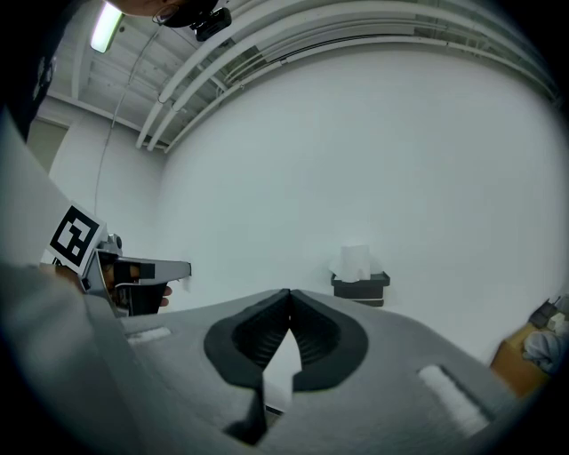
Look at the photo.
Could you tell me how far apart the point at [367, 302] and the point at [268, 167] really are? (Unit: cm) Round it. Just about 68cm.
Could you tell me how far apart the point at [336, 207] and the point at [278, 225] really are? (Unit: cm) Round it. Just about 24cm.
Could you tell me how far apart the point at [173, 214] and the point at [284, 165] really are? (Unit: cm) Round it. Just about 115cm.
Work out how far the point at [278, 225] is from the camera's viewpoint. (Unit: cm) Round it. Looks like 56cm.
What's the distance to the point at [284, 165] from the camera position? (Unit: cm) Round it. Depth: 58cm.
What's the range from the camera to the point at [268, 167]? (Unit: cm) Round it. About 61cm.
